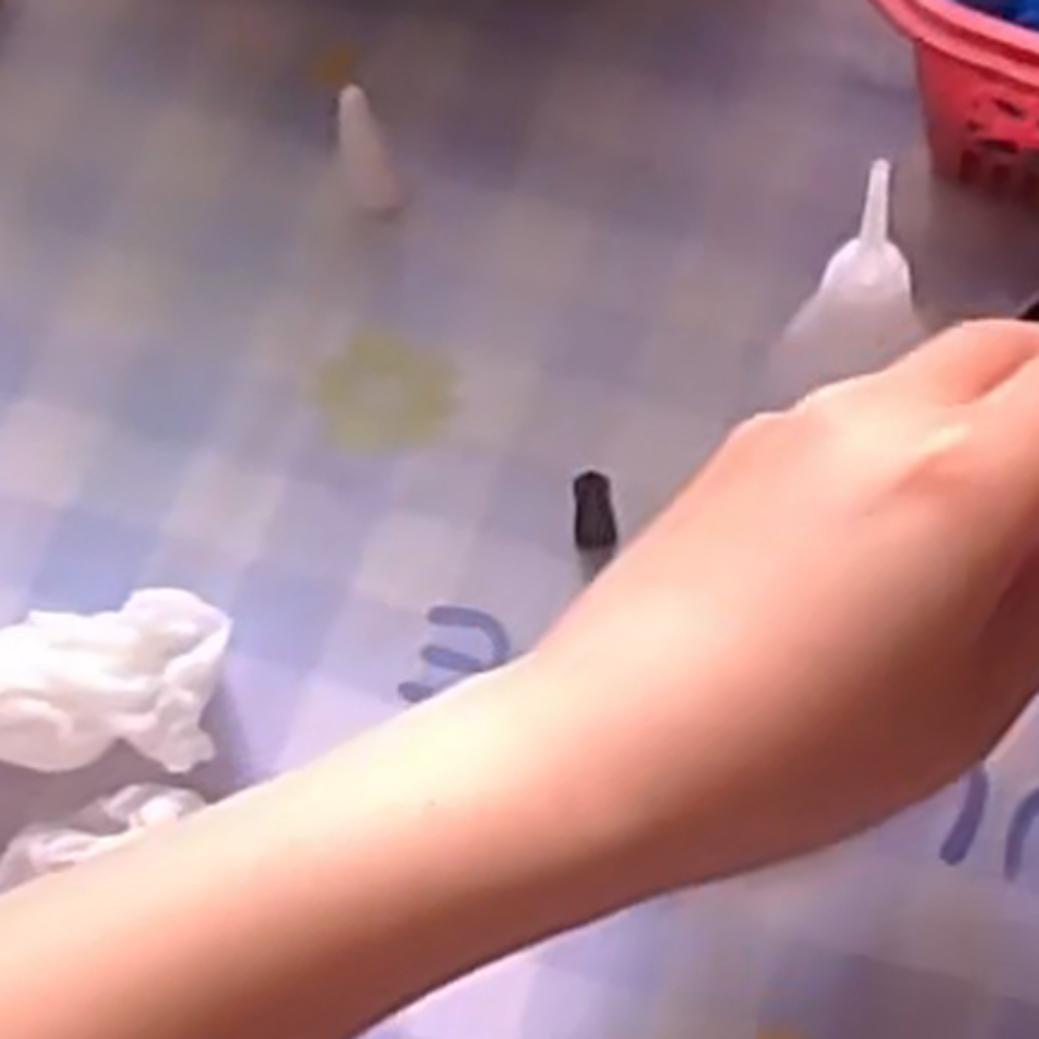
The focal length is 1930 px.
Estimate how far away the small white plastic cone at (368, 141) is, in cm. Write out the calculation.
Opposite edges: (345, 84), (382, 215)
Physical size ≈ 3.0 cm
Size in the image = √((382 − 345)² + (215 − 84)²) = 136 px
Depth = focal length × physical size ÷ size in the image = 1930 × 3.0 ÷ 136 = 42.6 cm
